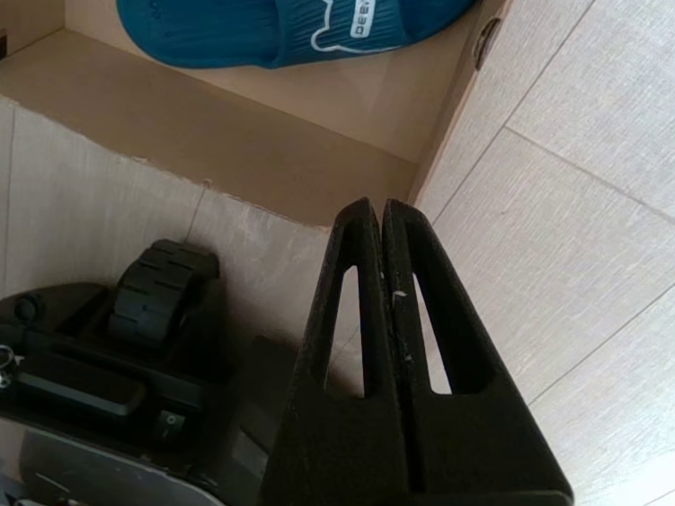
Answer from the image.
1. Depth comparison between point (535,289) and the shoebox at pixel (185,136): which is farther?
point (535,289)
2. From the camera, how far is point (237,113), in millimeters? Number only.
455
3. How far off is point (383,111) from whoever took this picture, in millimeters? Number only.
453
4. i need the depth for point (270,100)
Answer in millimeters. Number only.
467
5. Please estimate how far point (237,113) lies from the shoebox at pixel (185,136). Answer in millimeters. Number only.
51
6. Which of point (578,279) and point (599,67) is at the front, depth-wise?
point (599,67)
